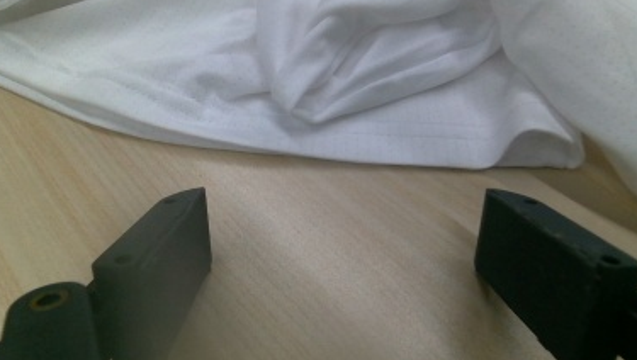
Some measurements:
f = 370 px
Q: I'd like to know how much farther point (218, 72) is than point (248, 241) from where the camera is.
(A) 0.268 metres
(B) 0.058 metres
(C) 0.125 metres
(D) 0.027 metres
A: D
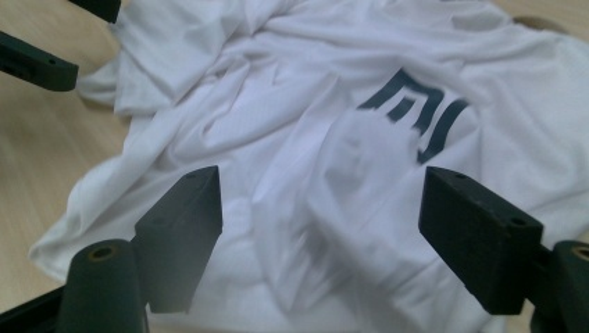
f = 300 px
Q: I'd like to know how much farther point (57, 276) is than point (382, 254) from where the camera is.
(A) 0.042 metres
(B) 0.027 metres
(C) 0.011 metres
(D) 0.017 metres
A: A
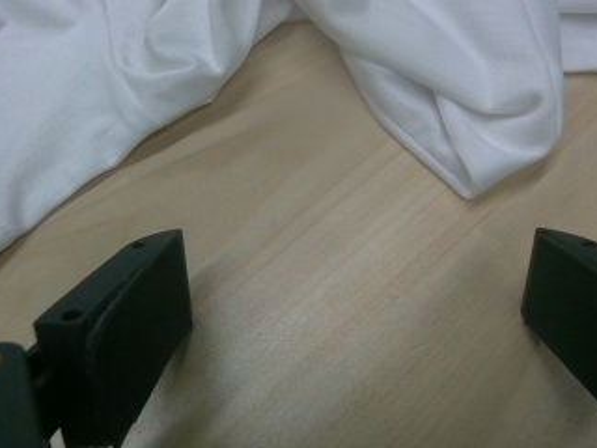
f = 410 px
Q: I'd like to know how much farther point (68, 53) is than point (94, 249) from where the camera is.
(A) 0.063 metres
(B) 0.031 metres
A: B
